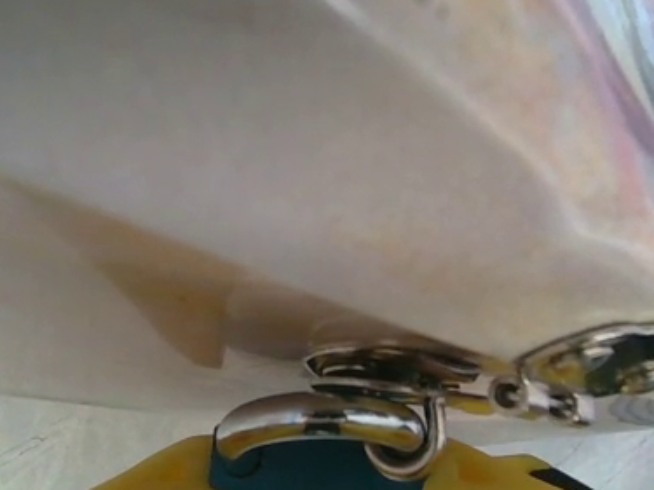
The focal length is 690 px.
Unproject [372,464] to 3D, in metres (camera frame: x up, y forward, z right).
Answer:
(-0.026, 0.081, 0.005)

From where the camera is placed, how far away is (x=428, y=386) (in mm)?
78

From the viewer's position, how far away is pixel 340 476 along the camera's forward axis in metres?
0.08

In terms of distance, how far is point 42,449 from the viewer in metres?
0.16

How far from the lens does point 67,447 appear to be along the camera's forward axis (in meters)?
0.16

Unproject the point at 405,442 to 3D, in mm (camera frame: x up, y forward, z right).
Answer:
(-22, 76, 9)

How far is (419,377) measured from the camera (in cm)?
7.9

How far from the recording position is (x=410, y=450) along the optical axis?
79 millimetres

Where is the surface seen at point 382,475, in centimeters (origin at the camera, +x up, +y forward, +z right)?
(-2.7, 8.1, 0.7)

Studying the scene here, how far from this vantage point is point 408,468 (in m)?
0.08

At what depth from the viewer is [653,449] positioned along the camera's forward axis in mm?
486

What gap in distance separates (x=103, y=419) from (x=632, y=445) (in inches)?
15.50

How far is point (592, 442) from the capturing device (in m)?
0.40
